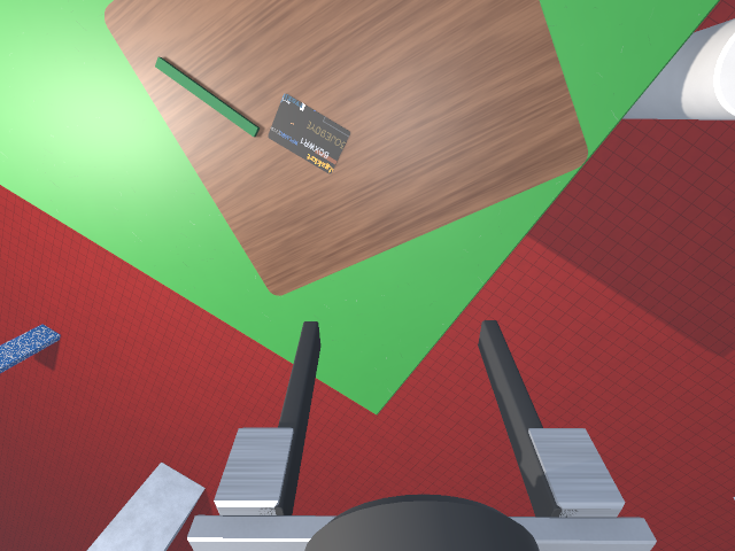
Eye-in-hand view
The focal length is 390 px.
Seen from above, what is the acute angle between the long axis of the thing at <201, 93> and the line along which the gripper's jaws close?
Approximately 34 deg.
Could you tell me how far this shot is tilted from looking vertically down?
Approximately 25 deg.
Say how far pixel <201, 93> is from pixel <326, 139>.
Approximately 15.4 centimetres.
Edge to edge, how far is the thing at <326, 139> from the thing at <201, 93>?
Approximately 1.2 centimetres.
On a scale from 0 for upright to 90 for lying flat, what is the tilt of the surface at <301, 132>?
Approximately 90 deg.
